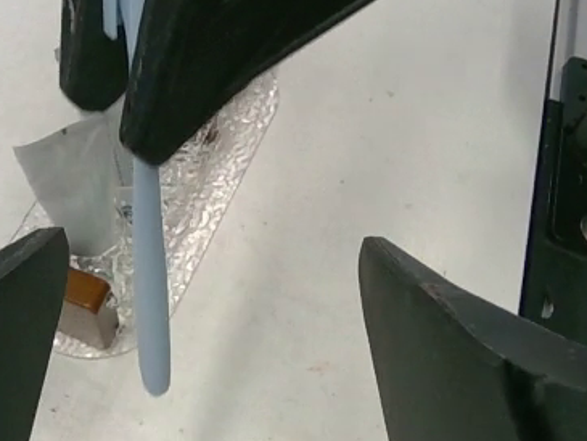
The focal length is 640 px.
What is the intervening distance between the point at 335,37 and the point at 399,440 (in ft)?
1.62

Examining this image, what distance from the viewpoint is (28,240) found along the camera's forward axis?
0.13 metres

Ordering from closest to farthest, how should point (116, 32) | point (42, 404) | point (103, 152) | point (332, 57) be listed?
point (116, 32), point (103, 152), point (42, 404), point (332, 57)

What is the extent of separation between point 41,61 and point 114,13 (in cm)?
43.0

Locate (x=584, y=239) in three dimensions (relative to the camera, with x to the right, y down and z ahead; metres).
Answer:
(0.219, 0.013, 0.502)

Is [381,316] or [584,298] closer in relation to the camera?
[381,316]

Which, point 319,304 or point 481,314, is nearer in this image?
point 481,314

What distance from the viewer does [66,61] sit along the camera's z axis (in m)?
0.13

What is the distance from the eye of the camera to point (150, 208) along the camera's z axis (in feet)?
0.53

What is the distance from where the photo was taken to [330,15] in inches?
5.13

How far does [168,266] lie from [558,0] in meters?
0.48

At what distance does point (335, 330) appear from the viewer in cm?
44.3

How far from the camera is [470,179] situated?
522 millimetres

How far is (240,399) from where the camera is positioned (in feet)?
1.35

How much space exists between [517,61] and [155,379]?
0.49 meters

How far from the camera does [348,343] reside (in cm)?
44.0

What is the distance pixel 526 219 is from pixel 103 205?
335mm

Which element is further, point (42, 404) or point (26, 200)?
point (26, 200)

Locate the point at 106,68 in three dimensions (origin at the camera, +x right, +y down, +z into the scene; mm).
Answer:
(-41, -34, 135)

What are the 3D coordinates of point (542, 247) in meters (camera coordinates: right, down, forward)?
(0.188, 0.019, 0.503)

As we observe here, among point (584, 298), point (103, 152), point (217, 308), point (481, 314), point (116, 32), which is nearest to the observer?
point (481, 314)

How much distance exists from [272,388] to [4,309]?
1.060 ft

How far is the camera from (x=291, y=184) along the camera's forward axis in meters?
0.49
